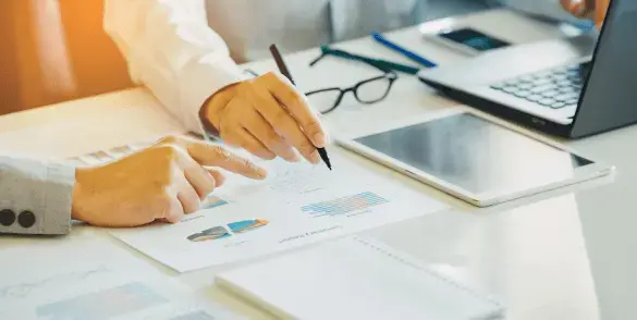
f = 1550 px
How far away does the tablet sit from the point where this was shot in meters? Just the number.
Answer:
1.29
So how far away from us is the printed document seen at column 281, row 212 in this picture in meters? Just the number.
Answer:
1.20
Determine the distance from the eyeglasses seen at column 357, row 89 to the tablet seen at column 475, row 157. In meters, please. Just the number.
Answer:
0.21
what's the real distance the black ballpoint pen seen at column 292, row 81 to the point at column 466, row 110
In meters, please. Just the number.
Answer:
0.16
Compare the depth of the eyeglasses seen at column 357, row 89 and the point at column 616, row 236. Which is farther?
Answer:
eyeglasses seen at column 357, row 89
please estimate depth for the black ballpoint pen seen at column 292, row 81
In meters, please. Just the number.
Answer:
1.36
